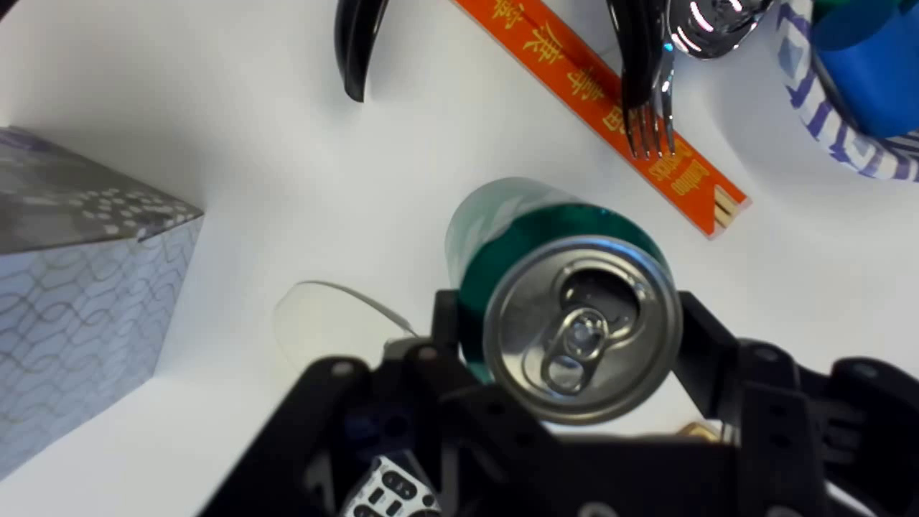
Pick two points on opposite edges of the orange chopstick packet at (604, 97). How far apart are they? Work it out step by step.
Actual span ≈ 2.6 cm
Opposite edges: (583, 120), (620, 81)
Apparent span = √((620 − 583)² + (120 − 81)²) = 54 px
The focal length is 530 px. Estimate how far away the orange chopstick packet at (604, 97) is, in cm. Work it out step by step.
Depth = focal length × actual span ÷ apparent span = 530 × 2.6 ÷ 54 = 25.5 cm
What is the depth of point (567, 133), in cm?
27.9
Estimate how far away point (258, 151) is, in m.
0.288
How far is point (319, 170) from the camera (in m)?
0.289
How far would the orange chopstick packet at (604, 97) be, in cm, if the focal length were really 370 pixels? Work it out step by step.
Depth = focal length × actual span ÷ apparent span = 370 × 2.6 ÷ 54 = 17.8 cm
